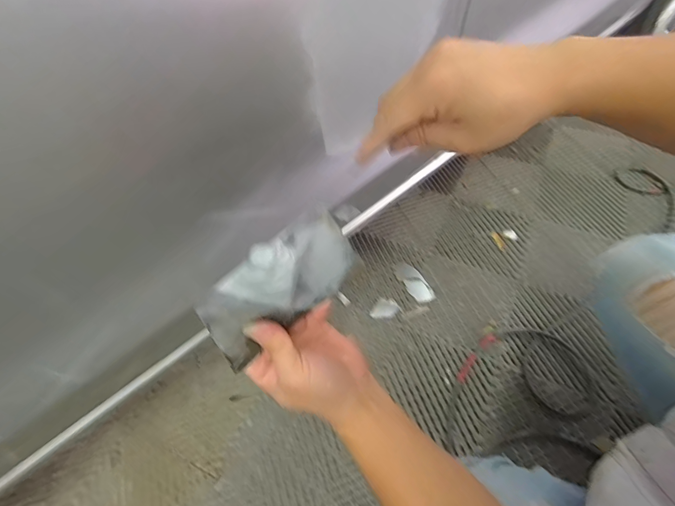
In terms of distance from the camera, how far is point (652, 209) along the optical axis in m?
0.915

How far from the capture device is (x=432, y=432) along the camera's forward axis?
686 millimetres

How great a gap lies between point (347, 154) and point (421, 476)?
334mm

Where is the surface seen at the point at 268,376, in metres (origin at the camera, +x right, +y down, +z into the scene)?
(-0.055, 0.099, 0.304)

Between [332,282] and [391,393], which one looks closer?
[332,282]

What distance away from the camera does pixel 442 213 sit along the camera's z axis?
99.3 centimetres

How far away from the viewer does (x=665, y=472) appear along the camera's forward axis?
295mm

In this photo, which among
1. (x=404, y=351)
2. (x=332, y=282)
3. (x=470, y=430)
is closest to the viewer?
(x=332, y=282)

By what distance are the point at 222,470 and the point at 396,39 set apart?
2.409ft

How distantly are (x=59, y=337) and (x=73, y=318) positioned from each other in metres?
0.021

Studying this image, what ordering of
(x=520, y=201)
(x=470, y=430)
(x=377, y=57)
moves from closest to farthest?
(x=377, y=57) → (x=470, y=430) → (x=520, y=201)

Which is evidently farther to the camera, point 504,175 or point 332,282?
point 504,175

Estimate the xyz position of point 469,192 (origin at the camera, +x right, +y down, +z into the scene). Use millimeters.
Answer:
(356, -163, 1024)

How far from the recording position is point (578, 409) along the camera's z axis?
0.681m

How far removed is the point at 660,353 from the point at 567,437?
0.287m

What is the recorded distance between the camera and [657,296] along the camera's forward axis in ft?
1.460

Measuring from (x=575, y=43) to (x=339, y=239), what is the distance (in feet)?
0.646

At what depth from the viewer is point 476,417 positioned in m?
0.695

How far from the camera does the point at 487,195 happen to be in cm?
101.4

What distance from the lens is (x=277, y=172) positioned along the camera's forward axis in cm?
44.8

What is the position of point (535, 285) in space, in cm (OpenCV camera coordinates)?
(43.8, 7.1, 83.6)

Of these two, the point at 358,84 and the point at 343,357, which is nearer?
the point at 343,357

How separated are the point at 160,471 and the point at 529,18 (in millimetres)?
1876
